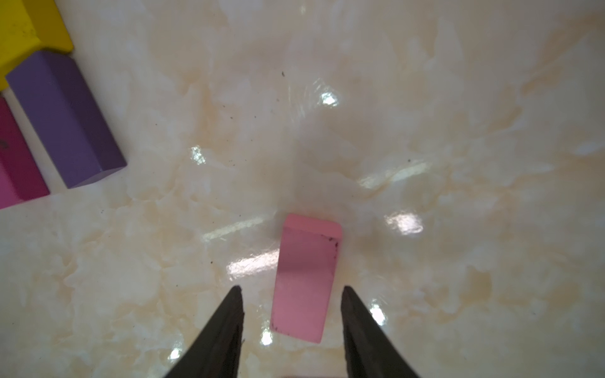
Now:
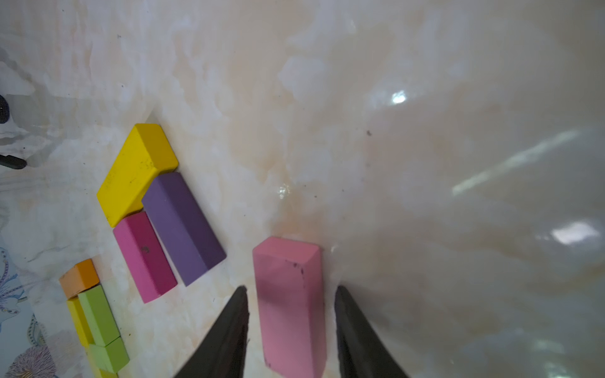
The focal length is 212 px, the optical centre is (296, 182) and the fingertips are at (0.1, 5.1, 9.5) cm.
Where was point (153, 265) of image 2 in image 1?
[13, 165]
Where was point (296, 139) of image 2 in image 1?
[223, 62]
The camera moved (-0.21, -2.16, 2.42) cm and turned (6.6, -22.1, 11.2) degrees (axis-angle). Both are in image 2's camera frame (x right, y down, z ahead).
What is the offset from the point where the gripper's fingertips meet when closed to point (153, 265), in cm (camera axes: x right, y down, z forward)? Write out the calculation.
Same point in image 1: (13, 165)
Lens distortion: small, but non-square pixels can throw off triangulation
Depth by eye ≈ 15.8 cm
Right of the camera ≈ -10.7 cm
Down from the camera ≈ 5.8 cm
From the fingertips = (right, down, depth) - fingertips = (-10.7, 5.8, 15.8) - (0.1, 5.1, 9.5) = (-10.8, 0.7, 6.3) cm
Would closing now pinch that exact spot? no
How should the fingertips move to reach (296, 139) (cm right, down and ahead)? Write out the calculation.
Same point in image 1: (223, 62)
Lens distortion: small, but non-square pixels can throw off triangulation
Depth by eye ≈ 9.8 cm
Right of the camera = (x - centre x) × depth / focal length = (296 - 296) × 9.8 / 212 = 0.0 cm
Down from the camera = (y - centre y) × depth / focal length = (139 - 182) × 9.8 / 212 = -2.0 cm
From the fingertips = (right, down, depth) - fingertips = (0.0, -2.0, 9.8) - (0.1, 5.1, 9.5) = (-0.1, -7.1, 0.3) cm
Would closing now pinch that exact spot? no
